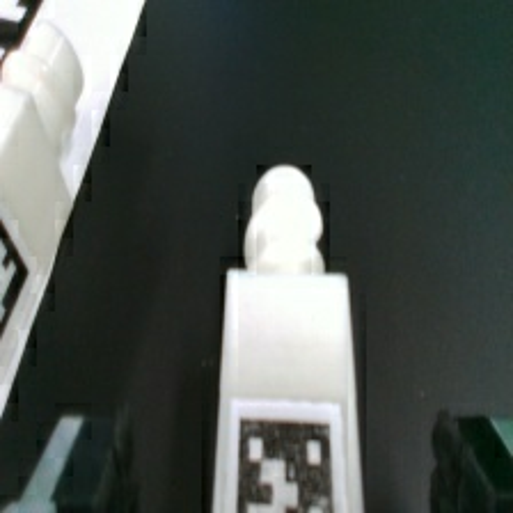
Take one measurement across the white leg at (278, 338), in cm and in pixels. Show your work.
True size ≈ 3.0 cm
Opposite edges: (223, 338), (351, 338)
Size in the image = 351 − 223 = 128 px
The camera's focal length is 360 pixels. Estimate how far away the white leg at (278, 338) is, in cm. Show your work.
Depth = focal length × true size / size in the image = 360 × 3.0 / 128 = 8.4 cm
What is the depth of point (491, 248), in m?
0.133
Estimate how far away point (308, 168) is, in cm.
14.5
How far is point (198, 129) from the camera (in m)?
0.151
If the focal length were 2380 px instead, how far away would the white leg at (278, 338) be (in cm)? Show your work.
Depth = focal length × true size / size in the image = 2380 × 3.0 / 128 = 55.8 cm
